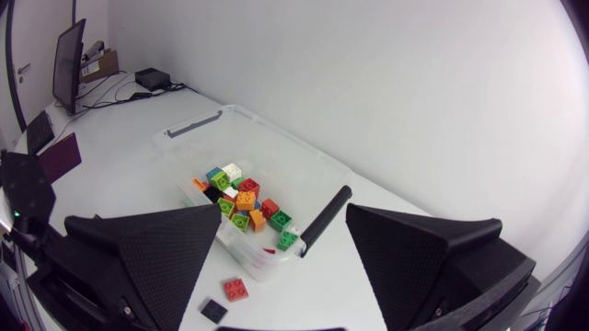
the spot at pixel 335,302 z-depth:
28.9 centimeters
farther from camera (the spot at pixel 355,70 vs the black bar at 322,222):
the spot at pixel 355,70
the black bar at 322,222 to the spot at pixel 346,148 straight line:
39.9 centimeters
